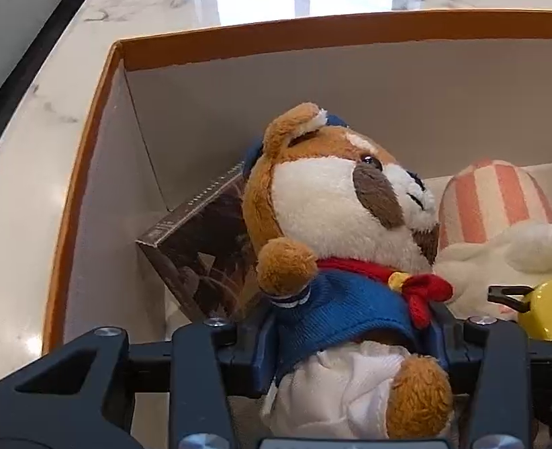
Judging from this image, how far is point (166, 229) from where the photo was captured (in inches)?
8.12

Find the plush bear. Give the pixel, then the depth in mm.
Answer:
(350, 224), 127 mm

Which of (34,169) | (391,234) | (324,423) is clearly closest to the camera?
(324,423)

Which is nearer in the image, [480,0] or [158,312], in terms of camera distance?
[158,312]

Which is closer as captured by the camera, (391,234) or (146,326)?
(391,234)

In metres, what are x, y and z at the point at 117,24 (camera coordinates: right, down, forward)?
(-0.164, -0.193, 0.455)

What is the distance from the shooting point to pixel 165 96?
22.5 cm

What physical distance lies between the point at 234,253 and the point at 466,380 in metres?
0.13

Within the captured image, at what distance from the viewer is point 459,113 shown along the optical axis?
0.25 meters

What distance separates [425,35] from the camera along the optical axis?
0.21 meters

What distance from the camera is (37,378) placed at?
8.2 centimetres

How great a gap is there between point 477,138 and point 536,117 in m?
0.04

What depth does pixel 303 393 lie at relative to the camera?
11.0cm

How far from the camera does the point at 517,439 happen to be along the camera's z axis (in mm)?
60

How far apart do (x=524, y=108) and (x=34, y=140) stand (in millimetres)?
340

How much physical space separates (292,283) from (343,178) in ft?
0.11

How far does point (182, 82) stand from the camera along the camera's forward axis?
0.22 meters

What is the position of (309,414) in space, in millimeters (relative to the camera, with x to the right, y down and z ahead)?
(6, 43, 108)
